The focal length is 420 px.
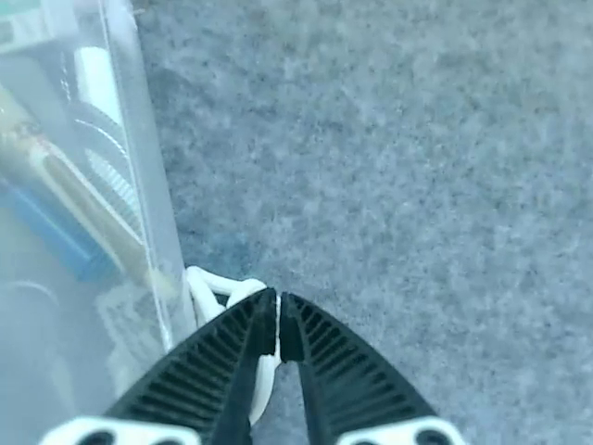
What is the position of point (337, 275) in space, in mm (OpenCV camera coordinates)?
(11, 19, 150)

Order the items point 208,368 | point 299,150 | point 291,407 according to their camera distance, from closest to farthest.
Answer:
point 208,368 → point 291,407 → point 299,150

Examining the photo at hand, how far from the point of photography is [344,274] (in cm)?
15.0

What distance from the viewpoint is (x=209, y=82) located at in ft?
0.549

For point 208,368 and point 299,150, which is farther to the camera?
point 299,150

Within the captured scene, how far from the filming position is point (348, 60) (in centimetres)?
17.1

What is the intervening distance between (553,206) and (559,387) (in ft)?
0.210

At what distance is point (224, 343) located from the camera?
0.330 ft

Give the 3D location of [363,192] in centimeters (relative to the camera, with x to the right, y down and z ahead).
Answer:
(2.1, -1.2, 15.7)

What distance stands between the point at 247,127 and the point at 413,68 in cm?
7.1

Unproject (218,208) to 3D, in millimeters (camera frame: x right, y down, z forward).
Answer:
(-33, -6, 155)

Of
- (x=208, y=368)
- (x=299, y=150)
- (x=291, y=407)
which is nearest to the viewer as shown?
(x=208, y=368)

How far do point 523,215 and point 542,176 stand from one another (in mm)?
18

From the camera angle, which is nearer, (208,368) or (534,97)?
(208,368)

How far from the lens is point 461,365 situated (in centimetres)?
14.3

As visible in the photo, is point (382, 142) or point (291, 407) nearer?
point (291, 407)

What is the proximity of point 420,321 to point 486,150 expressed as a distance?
2.77 inches

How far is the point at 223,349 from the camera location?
99 millimetres

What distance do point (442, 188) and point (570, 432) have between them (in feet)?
0.302

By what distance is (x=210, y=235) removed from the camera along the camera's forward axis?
15.3cm

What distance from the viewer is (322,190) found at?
0.157 meters

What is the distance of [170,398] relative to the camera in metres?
0.084

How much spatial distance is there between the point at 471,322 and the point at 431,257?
26mm
